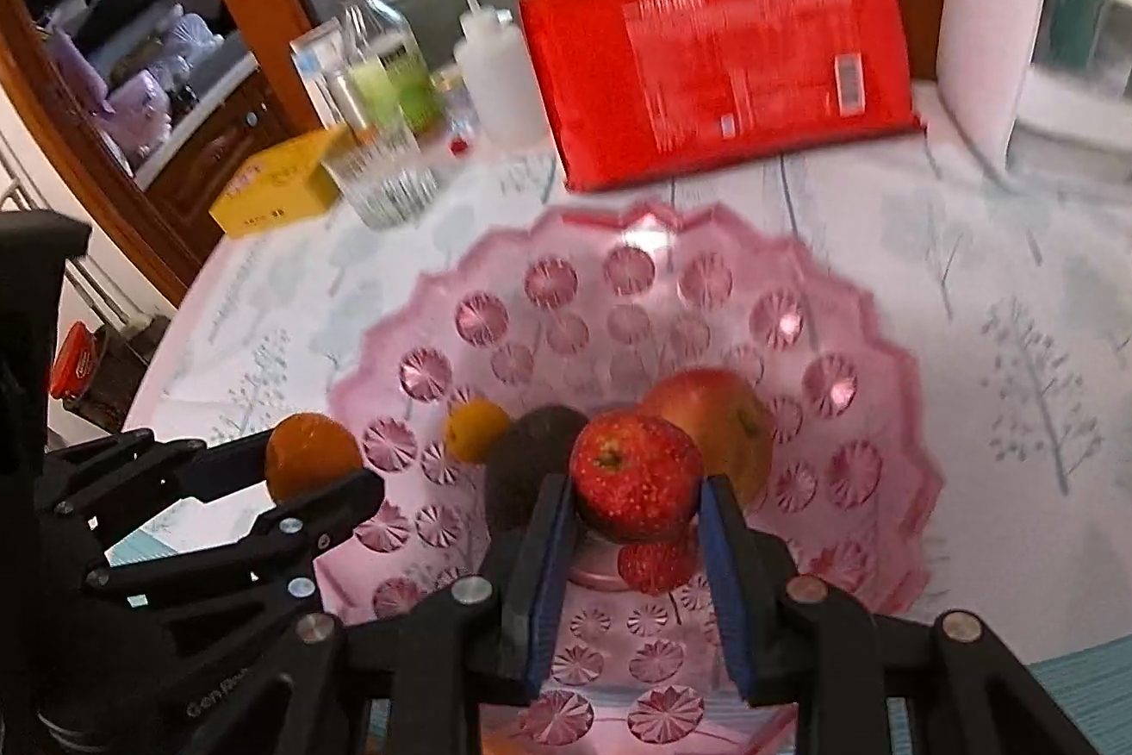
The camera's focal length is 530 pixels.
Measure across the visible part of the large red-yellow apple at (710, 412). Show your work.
Real span ≈ 5.8 cm
Edge pixels: (673, 375), (770, 472)
Span in pixels = √((770 - 673)² + (472 - 375)²) = 137 px
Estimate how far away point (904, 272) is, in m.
0.30
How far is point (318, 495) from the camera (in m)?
0.14
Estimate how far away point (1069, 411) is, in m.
0.23
